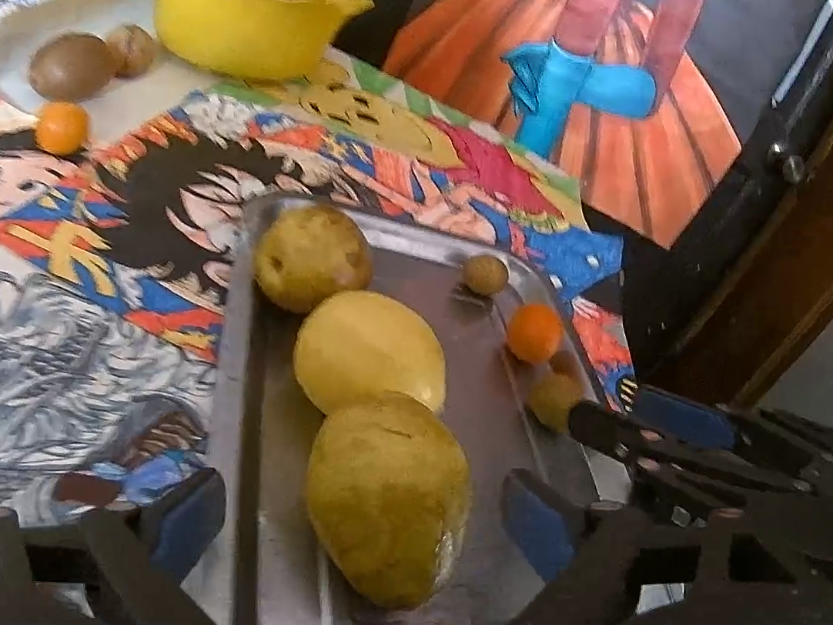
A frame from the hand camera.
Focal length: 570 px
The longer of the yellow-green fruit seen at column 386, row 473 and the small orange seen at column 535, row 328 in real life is the yellow-green fruit.
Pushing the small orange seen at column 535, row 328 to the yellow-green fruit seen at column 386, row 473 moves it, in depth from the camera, closer
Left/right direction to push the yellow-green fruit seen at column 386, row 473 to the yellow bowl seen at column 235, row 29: left.
